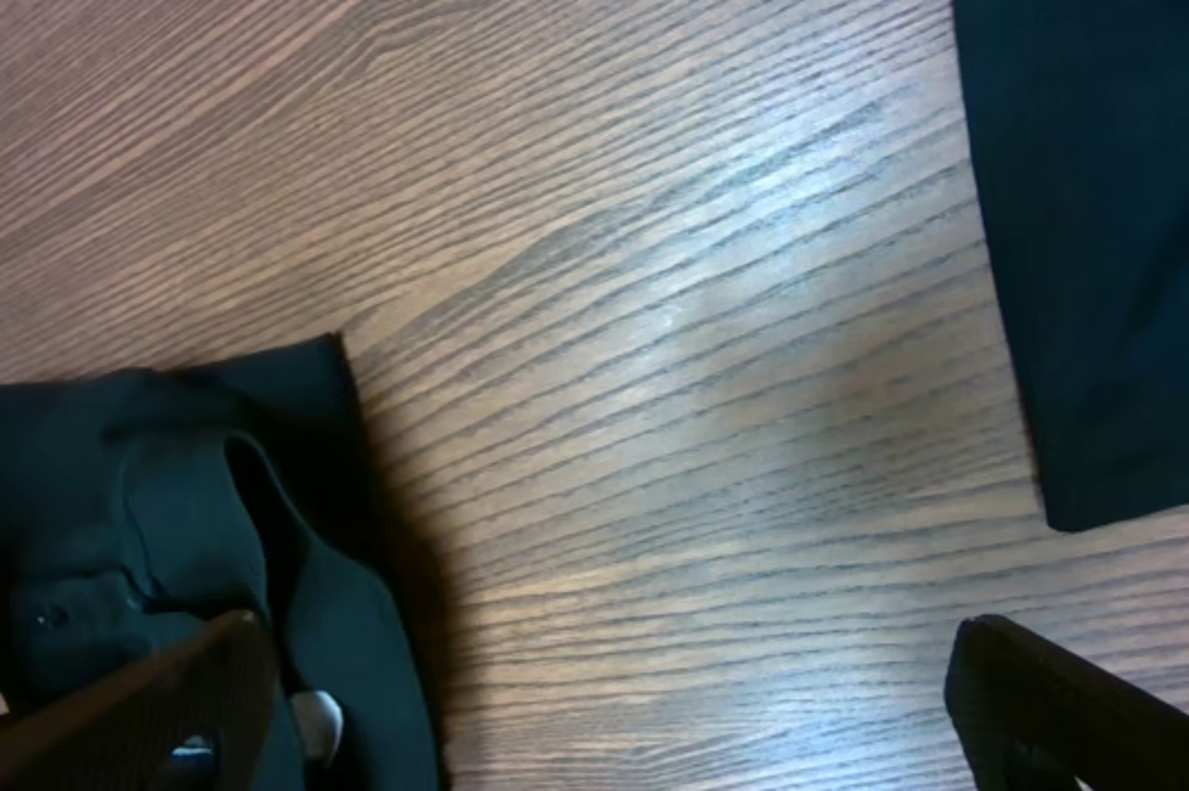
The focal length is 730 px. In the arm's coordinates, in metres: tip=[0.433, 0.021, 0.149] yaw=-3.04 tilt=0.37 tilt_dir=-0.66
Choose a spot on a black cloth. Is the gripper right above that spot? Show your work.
Black cloth: pixel (1149, 88)
Going straight down, the gripper lands at: (739, 410)
Offset right in the picture ≈ 0.106 m
Offset up in the picture ≈ 0.096 m
Picture right, in the arm's axes = (cos(yaw), sin(yaw)) = (cos(-3.04), sin(-3.04)) = (-0.995, -0.101)
Picture up, in the arm's axes = (-sin(yaw), cos(yaw)) = (0.101, -0.995)
Move = offset right × picture right + offset up × picture up = 0.106 × (-0.995, -0.101) + 0.096 × (0.101, -0.995) = (-0.096, -0.106) m
New position = tip + move = (0.433, 0.021) + (-0.096, -0.106) = (0.337, -0.085) m
Length of the move = √((-0.096)² + (-0.106)²) = 0.143 m
Lined up (within 0.02 m)? 0.143 ≥ 0.02, so no
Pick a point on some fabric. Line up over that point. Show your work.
Fabric: pixel (157, 479)
Going straight down, the gripper lands at: (739, 410)
Offset right in the picture ≈ -0.212 m
Offset up in the picture ≈ -0.033 m
Picture right, in the arm's axes = (cos(yaw), sin(yaw)) = (cos(-3.04), sin(-3.04)) = (-0.995, -0.101)
Picture up, in the arm's axes = (-sin(yaw), cos(yaw)) = (0.101, -0.995)
Move = offset right × picture right + offset up × picture up = -0.212 × (-0.995, -0.101) + (-0.033) × (0.101, -0.995) = (0.208, 0.054) m
New position = tip + move = (0.433, 0.021) + (0.208, 0.054) = (0.641, 0.075) m
Length of the move = √(0.208² + 0.054²) = 0.215 m
Lined up already (within 0.02 m)? 0.215 ≥ 0.02, so no
